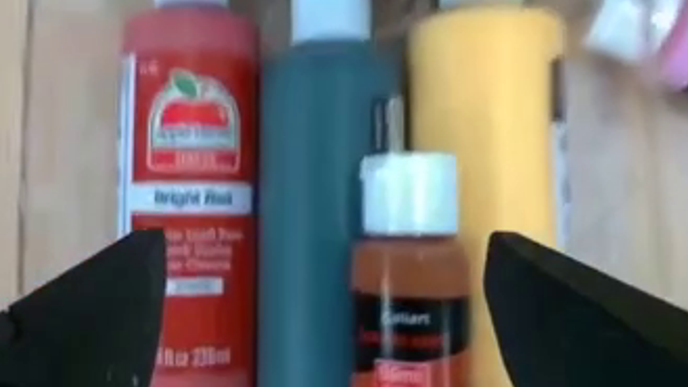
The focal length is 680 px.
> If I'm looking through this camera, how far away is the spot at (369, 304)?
approximately 0.182m
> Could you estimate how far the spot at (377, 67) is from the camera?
approximately 0.215m
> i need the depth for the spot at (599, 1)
approximately 0.234m
